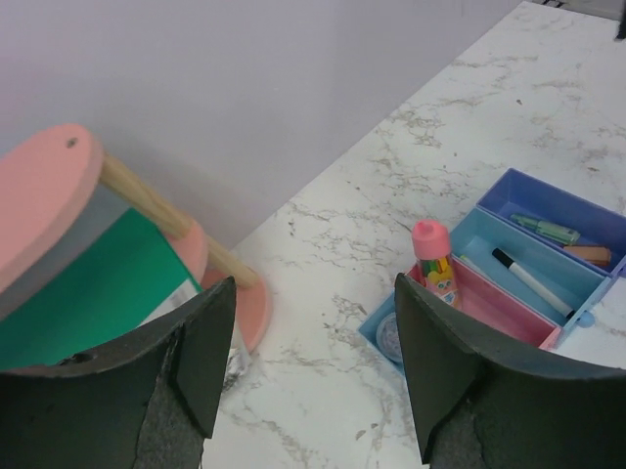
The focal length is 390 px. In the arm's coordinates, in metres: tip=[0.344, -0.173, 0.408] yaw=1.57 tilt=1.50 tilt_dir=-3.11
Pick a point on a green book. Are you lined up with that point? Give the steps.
Green book: at (129, 278)
Spot straight below the gripper: (453, 427)
Error right in the picture ≈ -0.329 m
Error up in the picture ≈ 0.159 m
Picture right, in the arm's axes = (cos(yaw), sin(yaw)) = (cos(1.57), sin(1.57)) = (0.001, 1.000)
Picture up, in the arm's axes = (-sin(yaw), cos(yaw)) = (-1.000, 0.001)
Move = error right × picture right + error up × picture up = -0.329 × (0.001, 1.000) + 0.159 × (-1.000, 0.001) = (-0.159, -0.329) m
New position = tip + move = (0.344, -0.173) + (-0.159, -0.329) = (0.185, -0.502) m
Distance to move = √((-0.159)² + (-0.329)²) = 0.365 m
Lined up (within 0.02 m)? 0.365 ≥ 0.02, so no
